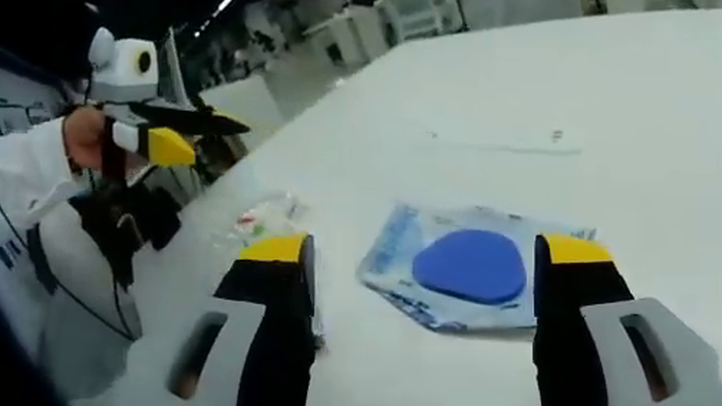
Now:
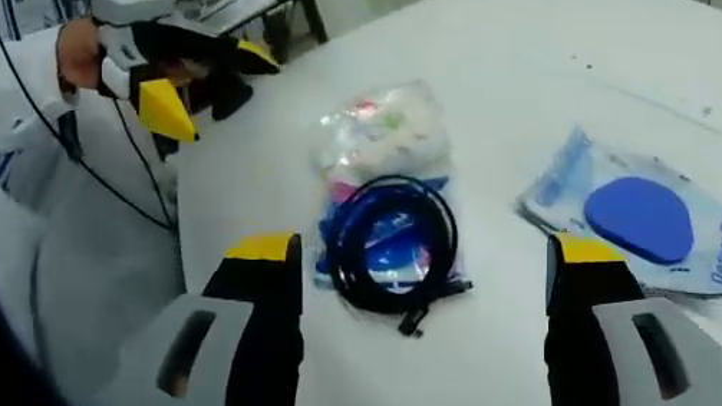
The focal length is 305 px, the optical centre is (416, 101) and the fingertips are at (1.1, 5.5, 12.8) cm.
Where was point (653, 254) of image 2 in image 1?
[480, 297]
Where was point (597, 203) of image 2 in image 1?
[423, 263]
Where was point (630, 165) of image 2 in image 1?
[456, 220]
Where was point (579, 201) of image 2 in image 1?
[408, 264]
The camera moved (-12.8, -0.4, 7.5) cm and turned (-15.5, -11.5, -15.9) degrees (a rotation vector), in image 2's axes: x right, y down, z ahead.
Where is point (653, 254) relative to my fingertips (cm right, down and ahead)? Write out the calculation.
Match in image 1: (480, 297)
Lens distortion: too large to triangulate
Estimated depth ≈ 16.0 cm
Right of the camera ≈ 18.6 cm
Down from the camera ≈ 12.0 cm
Offset = (right, down, depth) − fingertips = (18.6, 12.0, 16.0) − (1.1, 5.5, 12.8) = (17.5, 6.5, 3.2) cm
Between the fingers? no
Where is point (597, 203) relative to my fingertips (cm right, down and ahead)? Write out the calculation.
Match in image 1: (423, 263)
Lens distortion: too large to triangulate
Estimated depth ≈ 21.8 cm
Right of the camera ≈ 15.6 cm
Down from the camera ≈ 8.8 cm
Offset = (right, down, depth) − fingertips = (15.6, 8.8, 21.8) − (1.1, 5.5, 12.8) = (14.5, 3.3, 9.0) cm
Between the fingers? no
